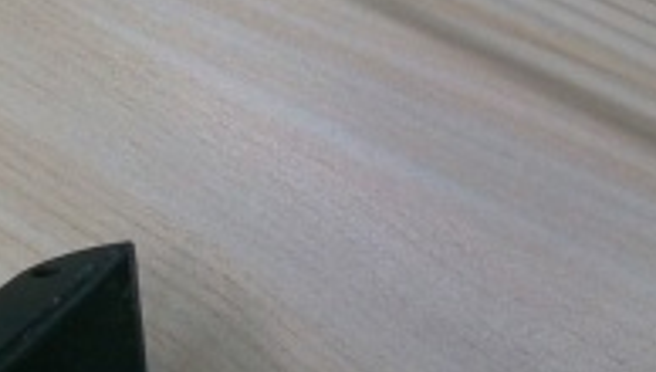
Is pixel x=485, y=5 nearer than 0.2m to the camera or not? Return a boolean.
True

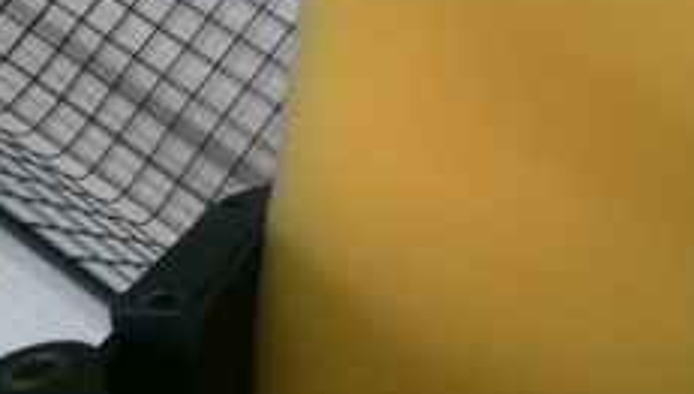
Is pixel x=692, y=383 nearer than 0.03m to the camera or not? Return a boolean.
False

